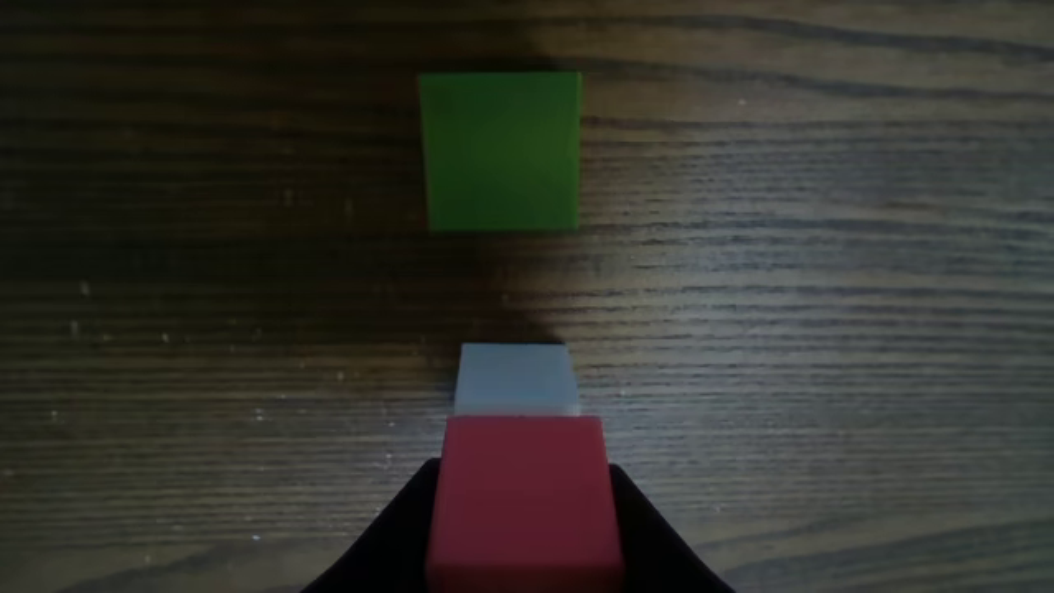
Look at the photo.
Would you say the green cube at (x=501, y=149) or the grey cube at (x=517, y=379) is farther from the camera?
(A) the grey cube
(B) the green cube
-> A
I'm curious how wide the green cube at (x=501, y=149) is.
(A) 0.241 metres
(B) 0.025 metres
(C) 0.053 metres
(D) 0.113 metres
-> B
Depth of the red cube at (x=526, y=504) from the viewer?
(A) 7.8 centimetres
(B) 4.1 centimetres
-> A
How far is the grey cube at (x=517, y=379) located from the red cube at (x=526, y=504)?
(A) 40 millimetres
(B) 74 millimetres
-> A
